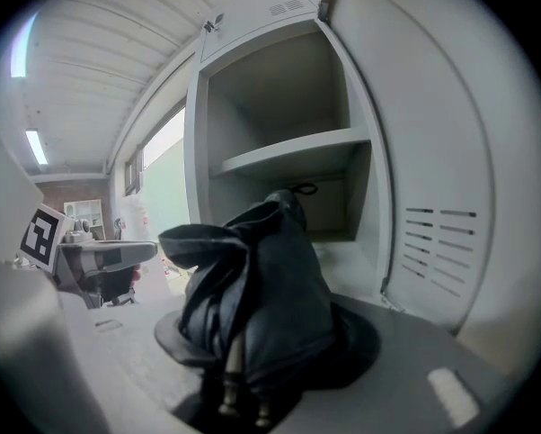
How big is the depth gap between the shelf at [292, 155] and the spot at [379, 252] in millimetres?
about 91 mm
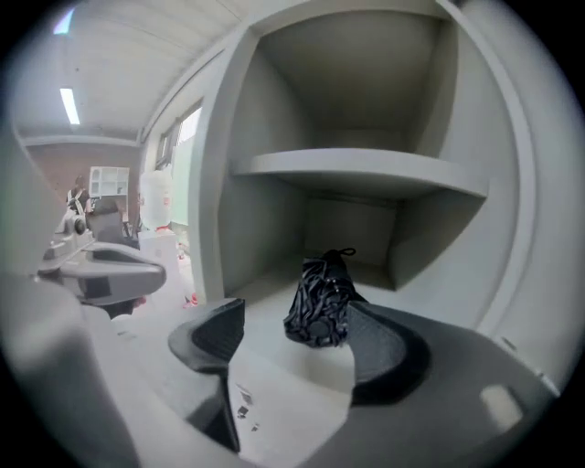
How big is the depth gap between the spot at [409, 239] and the spot at [253, 352] in millimetres?
about 122 mm
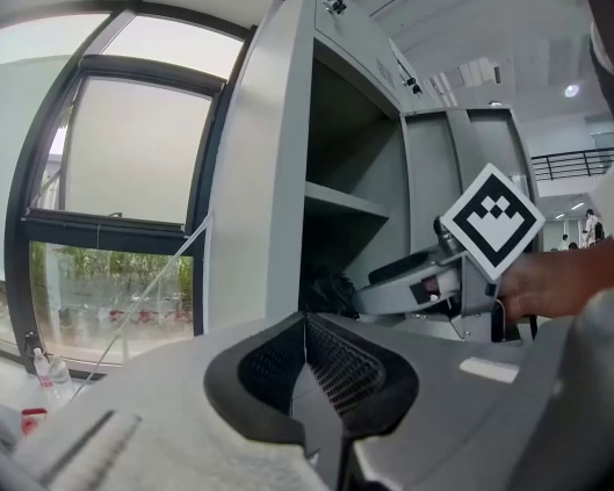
How big is the depth gap between the spot at [310, 124] and the umbrella at [329, 291] in millimetres?
about 119 mm
